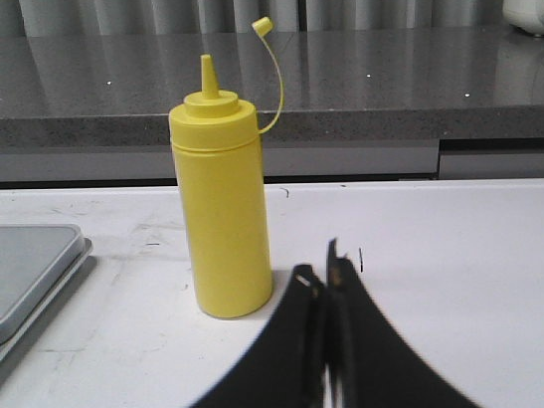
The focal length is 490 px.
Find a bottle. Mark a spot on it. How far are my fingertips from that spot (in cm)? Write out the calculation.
Where the fingertips would meet: pixel (327, 300), depth ≈ 11.7 cm
Bottle: pixel (215, 139), depth ≈ 32.6 cm
Ahead = object depth − fingertip depth = 32.6 − 11.7 = 20.9 cm
Right of the fingertips ≈ -7.0 cm
Down from the fingertips ≈ -4.9 cm
Straight-line distance = √(ahead² + right² + down²) = √(20.9² + (-7.0)² + (-4.9)²) = 22.6 cm
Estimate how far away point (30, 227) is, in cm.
45.6
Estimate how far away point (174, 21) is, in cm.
115.5
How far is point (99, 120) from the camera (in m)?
0.576
